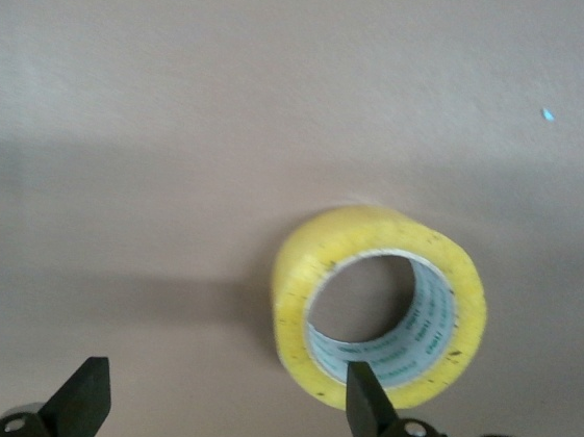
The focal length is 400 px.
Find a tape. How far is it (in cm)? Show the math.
Position in the image: (421, 356)
Edges: (274, 307), (485, 307)
Size in pixels = 485 - 274 = 211 px
Real size: about 11.0 cm
Depth = focal length * real size / size in pixels = 400 * 11.0 / 211 = 20.9 cm
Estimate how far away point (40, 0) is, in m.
0.215
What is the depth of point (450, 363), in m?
0.213
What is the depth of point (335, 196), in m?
0.241
